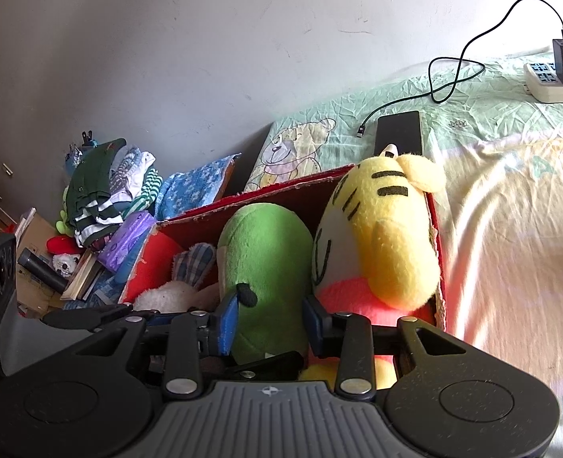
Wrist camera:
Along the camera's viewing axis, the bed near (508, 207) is 258 millimeters out.
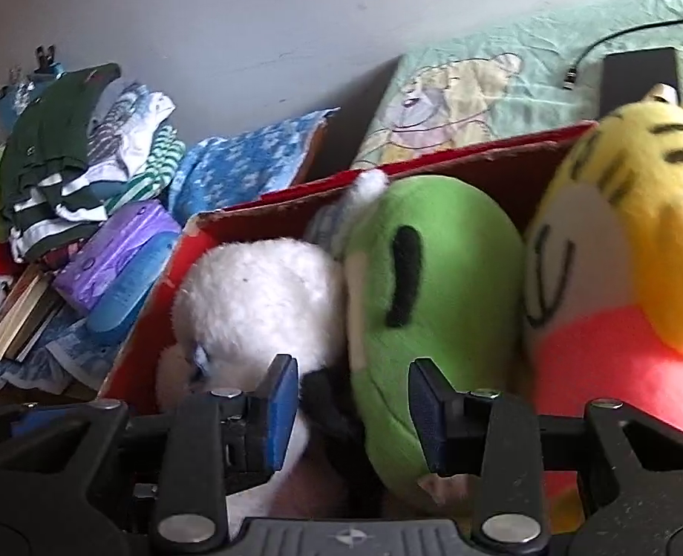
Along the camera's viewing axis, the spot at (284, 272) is 213 millimeters out.
